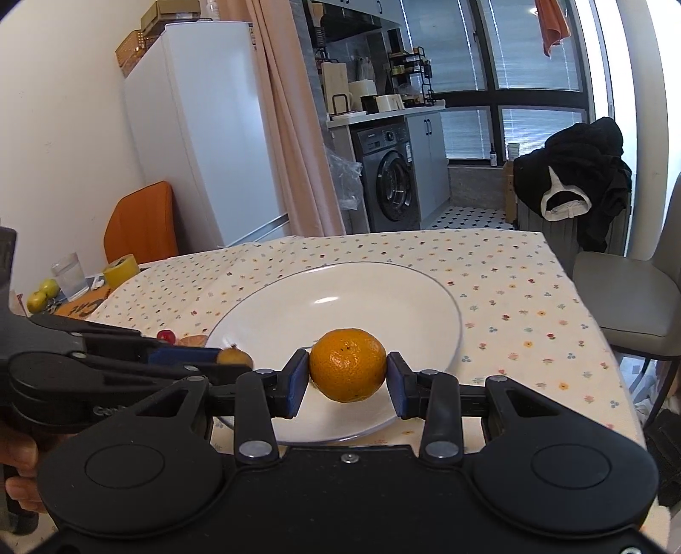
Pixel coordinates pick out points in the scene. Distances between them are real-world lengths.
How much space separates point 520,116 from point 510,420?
2.758m

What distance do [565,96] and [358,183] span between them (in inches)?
72.61

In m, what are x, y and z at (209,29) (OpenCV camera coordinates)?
(-0.508, -0.910, 0.791)

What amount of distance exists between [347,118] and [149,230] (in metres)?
1.060

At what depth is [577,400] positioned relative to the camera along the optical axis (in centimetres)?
16.6

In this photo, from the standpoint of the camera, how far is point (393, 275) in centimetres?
29.8

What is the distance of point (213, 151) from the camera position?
94.9 centimetres

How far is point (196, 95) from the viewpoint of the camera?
842 mm

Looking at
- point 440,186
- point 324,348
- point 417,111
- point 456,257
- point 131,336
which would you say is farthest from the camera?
point 440,186

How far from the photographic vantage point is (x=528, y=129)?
81.41 inches

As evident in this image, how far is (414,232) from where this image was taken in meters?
0.466

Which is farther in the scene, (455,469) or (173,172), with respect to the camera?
(173,172)

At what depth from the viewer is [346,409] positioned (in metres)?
0.208

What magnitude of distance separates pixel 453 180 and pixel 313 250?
2.453 meters

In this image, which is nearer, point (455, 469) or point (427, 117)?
point (455, 469)

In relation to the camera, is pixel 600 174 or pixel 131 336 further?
pixel 600 174

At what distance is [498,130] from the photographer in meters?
2.201

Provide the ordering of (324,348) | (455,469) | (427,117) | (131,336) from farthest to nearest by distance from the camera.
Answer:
1. (427,117)
2. (131,336)
3. (324,348)
4. (455,469)

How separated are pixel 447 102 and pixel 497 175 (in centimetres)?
76.4

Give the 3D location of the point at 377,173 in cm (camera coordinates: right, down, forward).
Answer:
(15.1, -60.3, 169.8)

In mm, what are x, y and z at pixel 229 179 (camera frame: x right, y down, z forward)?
(-427, -362, 1026)

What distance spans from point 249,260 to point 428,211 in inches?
81.74

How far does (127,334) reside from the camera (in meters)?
0.173
